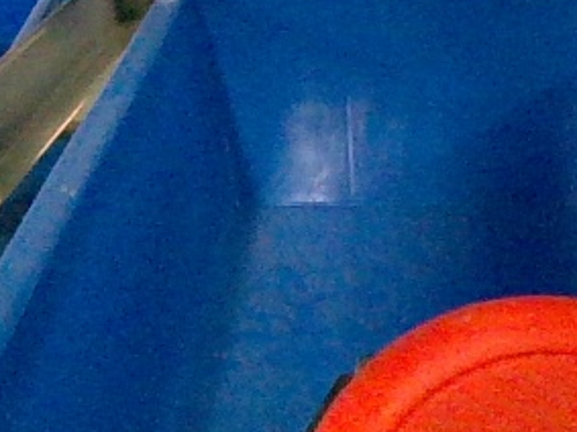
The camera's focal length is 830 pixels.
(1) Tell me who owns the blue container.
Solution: Can't tell from the photo.
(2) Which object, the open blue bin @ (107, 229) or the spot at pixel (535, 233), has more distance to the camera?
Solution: spot at pixel (535, 233)
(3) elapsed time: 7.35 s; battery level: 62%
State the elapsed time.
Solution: 7.35 s
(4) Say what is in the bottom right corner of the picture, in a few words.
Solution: A rounded orange-red object
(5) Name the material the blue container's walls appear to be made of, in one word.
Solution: Plastic
